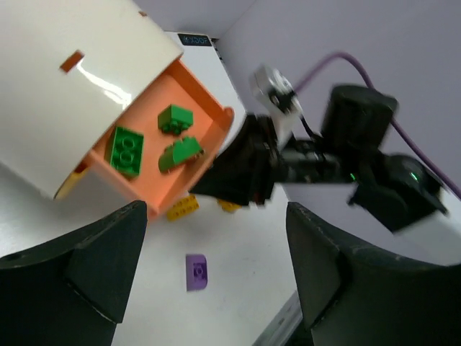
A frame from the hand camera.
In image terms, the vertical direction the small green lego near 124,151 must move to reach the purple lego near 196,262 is down.
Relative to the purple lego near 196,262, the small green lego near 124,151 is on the left in the image.
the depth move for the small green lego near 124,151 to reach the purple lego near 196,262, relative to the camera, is farther
